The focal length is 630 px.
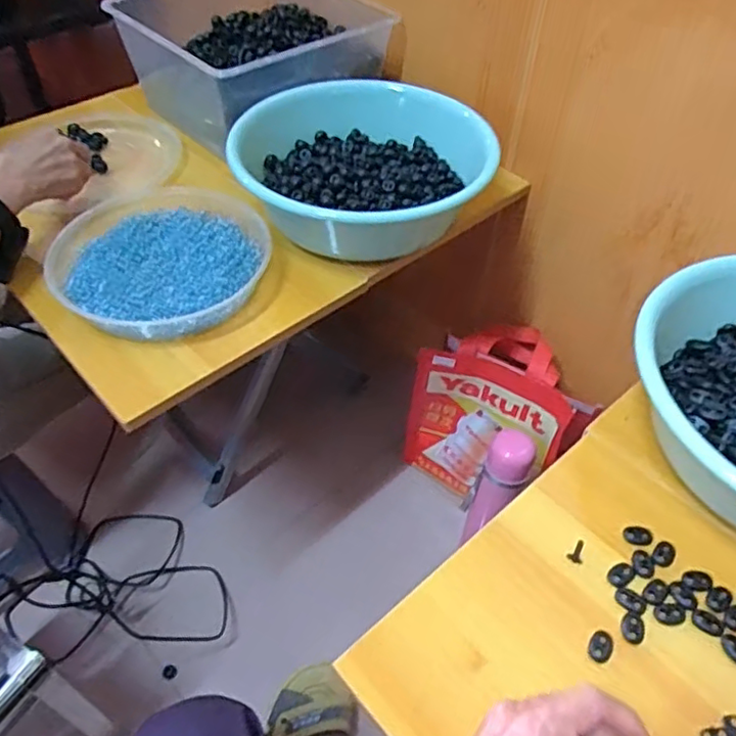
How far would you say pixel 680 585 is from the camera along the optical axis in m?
0.46

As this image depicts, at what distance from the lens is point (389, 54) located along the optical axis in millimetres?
810

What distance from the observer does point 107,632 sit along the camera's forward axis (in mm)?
856

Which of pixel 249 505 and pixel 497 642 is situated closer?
pixel 497 642

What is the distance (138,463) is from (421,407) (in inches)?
18.12

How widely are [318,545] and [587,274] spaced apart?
56.7 centimetres

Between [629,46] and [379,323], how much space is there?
56.2cm

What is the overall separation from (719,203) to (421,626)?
52.1cm

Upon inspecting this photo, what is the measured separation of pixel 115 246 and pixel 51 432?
362 mm

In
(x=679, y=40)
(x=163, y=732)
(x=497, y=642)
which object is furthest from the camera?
(x=679, y=40)

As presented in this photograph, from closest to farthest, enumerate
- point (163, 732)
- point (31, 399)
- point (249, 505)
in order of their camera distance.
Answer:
point (163, 732) < point (31, 399) < point (249, 505)

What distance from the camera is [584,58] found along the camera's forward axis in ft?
2.16

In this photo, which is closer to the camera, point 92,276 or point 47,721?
point 92,276

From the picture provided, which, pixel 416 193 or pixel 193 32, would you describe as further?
pixel 193 32

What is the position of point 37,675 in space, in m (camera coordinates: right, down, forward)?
(-0.304, 0.282, 0.576)

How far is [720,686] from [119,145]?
81.8cm

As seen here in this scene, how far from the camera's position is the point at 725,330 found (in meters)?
0.60

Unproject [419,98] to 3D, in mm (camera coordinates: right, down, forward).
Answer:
(56, -293, 683)

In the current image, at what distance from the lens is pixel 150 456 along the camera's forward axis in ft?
3.31

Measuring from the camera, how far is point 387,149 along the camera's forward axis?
0.76m

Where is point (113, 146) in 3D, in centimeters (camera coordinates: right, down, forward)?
(-31.6, -27.5, 78.1)

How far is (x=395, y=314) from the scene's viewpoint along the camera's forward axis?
1058mm

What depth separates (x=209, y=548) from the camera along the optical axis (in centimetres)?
96.1
